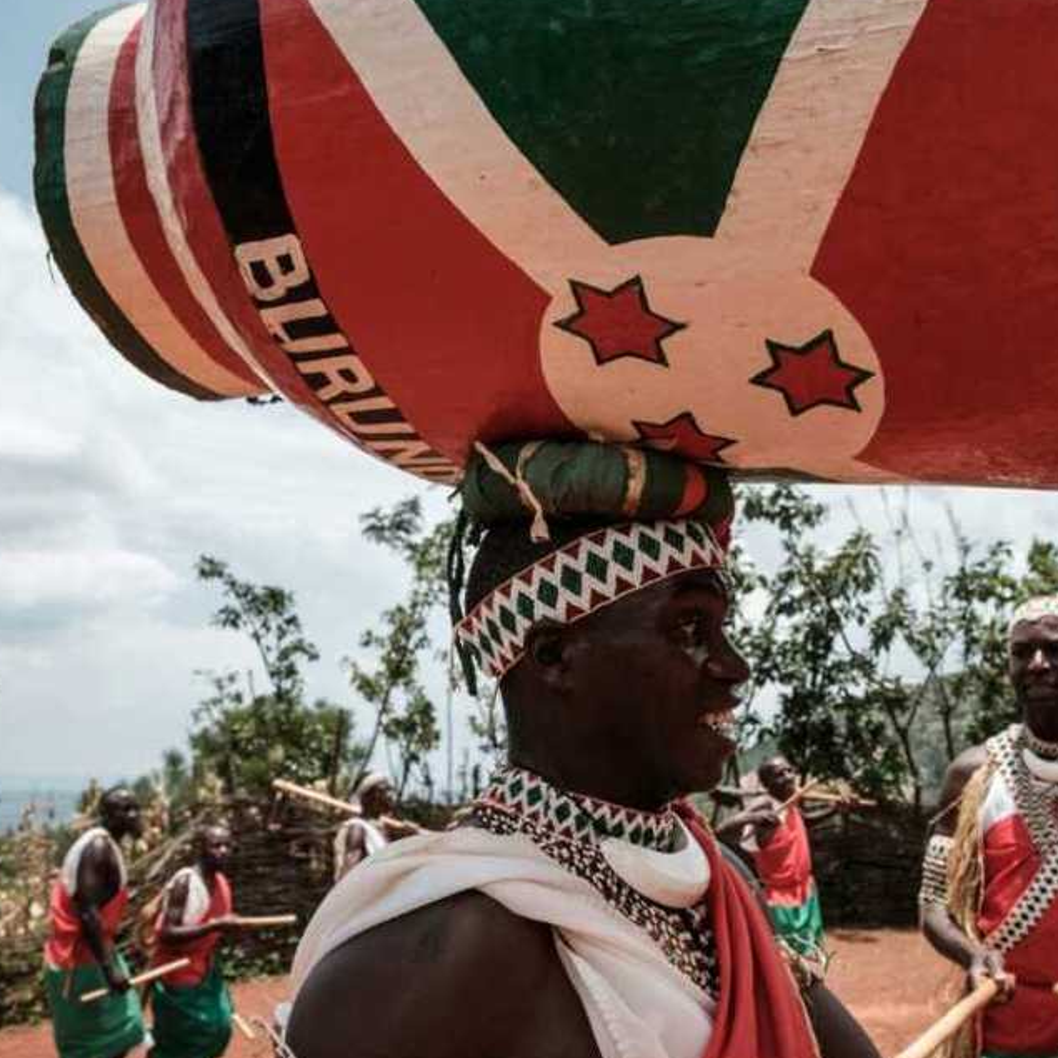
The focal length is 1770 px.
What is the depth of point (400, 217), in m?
1.155
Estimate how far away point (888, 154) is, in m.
1.078
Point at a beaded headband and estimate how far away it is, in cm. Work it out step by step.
Position in the image: (582, 583)
Opposite edges: (457, 642), (707, 525)
Span in pixels = sqrt((707 - 457)^2 + (642 - 525)^2) = 276 px
True span ≈ 20.8 cm
Distance from the camera = focal length * true span / span in pixels = 1770 * 20.8 / 276 = 133.4 cm
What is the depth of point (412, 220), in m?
1.154
